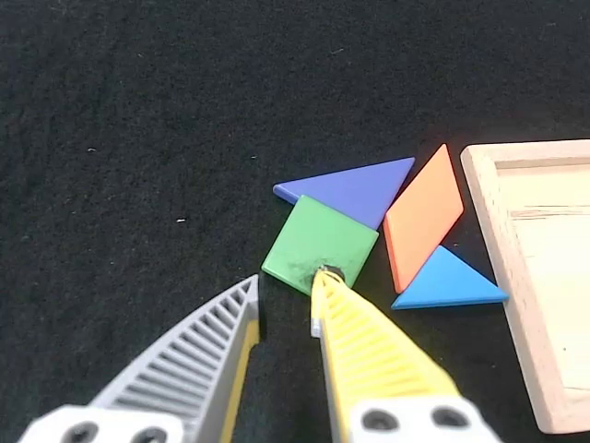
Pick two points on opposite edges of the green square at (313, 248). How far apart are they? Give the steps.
Physical size: about 3.3 cm
Edges: (281, 231), (359, 272)
Size in the image = sqrt((359 - 281)^2 + (272 - 231)^2) = 88 px
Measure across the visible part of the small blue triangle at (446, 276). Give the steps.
Physical size: about 2.3 cm
Edges: (445, 248), (449, 306)
Size in the image = sqrt((449 - 445)^2 + (306 - 248)^2) = 58 px
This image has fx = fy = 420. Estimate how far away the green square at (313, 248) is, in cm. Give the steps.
Distance = focal length * physical size / size in the image = 420 * 3.3 / 88 = 15.8 cm
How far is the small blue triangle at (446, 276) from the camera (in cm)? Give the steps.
Distance = focal length * physical size / size in the image = 420 * 2.3 / 58 = 16.7 cm
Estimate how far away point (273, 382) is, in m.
0.153
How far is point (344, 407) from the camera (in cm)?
8.4
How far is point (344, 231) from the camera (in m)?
0.162
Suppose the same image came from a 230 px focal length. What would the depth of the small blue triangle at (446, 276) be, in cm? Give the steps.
Distance = focal length * physical size / size in the image = 230 * 2.3 / 58 = 9.1 cm
